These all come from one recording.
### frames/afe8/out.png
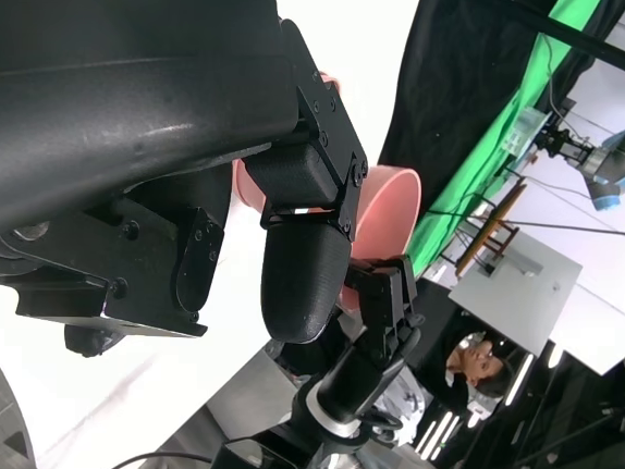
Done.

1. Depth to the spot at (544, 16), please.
72.0 cm
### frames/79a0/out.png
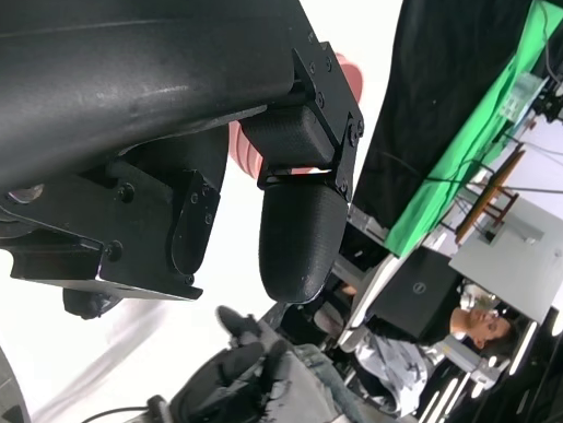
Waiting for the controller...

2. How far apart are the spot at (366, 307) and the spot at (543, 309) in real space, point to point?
58.5 cm
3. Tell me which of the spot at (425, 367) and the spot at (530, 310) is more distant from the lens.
The spot at (425, 367)
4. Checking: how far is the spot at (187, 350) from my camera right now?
64.4 cm
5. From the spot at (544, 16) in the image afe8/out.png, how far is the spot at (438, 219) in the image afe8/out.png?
49.0 cm
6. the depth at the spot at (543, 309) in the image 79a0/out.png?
139.1 cm
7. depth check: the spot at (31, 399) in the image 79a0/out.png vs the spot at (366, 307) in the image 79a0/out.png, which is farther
The spot at (366, 307) in the image 79a0/out.png
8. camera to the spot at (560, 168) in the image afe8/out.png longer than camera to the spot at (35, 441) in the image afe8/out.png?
Yes
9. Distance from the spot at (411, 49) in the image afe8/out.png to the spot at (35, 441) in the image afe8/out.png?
88.9 cm
